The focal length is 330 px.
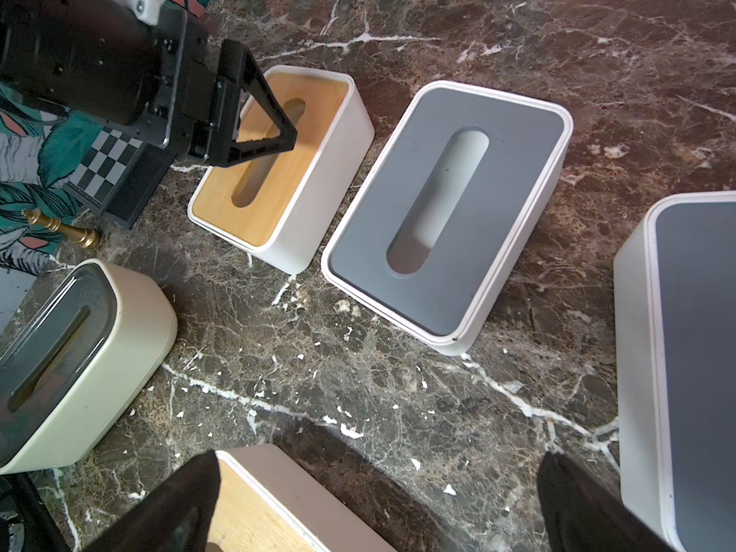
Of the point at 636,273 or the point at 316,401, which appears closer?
the point at 636,273

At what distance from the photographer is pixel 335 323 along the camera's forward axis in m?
0.304

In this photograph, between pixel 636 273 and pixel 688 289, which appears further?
pixel 636 273

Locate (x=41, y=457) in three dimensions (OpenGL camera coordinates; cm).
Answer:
(-30.7, -15.9, -31.1)

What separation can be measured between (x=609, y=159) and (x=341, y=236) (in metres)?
0.224

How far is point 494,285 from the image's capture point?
0.217 metres

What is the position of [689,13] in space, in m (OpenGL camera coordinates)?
(0.271, 0.207, -0.274)

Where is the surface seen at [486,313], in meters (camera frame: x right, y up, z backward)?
(0.088, -0.026, -0.241)

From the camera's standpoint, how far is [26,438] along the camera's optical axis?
0.976 feet

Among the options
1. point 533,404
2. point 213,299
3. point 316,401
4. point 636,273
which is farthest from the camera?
point 213,299

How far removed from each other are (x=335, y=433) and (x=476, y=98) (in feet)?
0.903

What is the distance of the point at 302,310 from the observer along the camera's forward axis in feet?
1.052

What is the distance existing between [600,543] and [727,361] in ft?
0.507

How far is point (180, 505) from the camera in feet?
0.251

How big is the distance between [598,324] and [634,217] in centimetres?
8.3

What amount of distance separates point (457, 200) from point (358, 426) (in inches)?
7.34

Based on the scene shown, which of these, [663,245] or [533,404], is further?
[533,404]

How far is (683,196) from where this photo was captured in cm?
18.4

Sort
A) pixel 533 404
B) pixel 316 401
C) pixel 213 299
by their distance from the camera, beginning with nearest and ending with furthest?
pixel 533 404, pixel 316 401, pixel 213 299

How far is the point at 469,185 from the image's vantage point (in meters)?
0.234

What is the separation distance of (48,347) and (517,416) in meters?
0.435

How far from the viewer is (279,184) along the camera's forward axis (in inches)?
11.93

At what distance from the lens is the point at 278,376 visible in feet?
1.008
